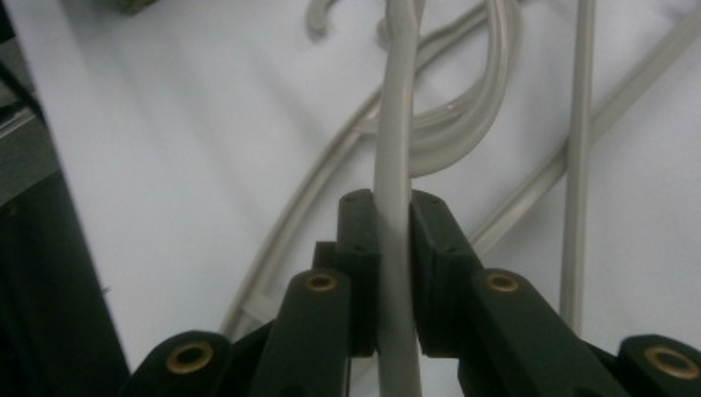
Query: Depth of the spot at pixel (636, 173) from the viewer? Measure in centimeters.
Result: 17.8
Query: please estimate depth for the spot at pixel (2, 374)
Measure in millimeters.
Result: 261
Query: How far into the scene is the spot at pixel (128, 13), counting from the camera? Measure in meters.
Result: 0.285
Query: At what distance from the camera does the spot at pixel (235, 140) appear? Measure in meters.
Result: 0.225
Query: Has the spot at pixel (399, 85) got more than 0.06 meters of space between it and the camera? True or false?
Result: true
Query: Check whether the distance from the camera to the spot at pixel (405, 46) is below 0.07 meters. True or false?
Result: false
